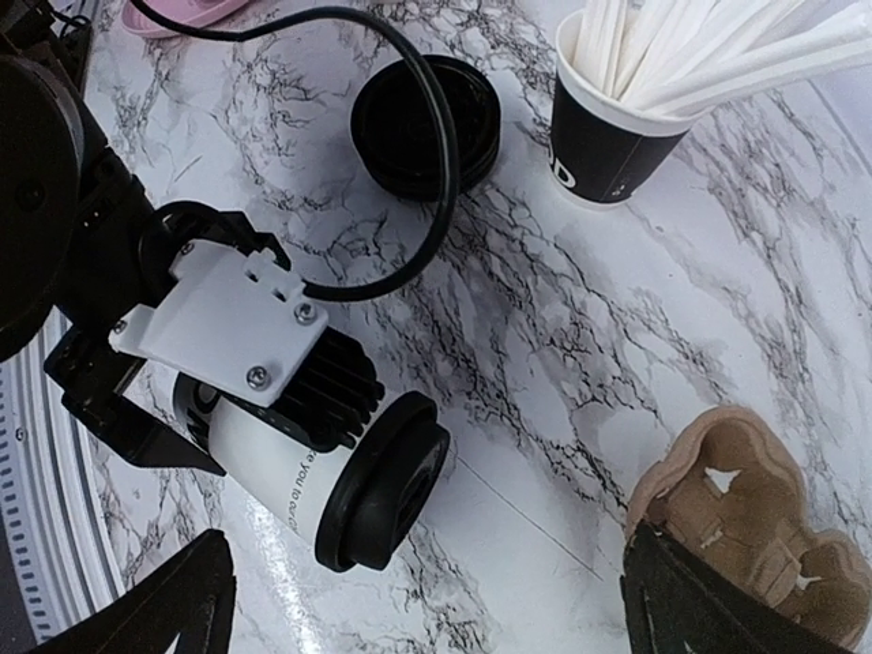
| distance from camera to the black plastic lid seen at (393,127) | 27.2 centimeters. |
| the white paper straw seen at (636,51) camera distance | 21.1 centimeters. |
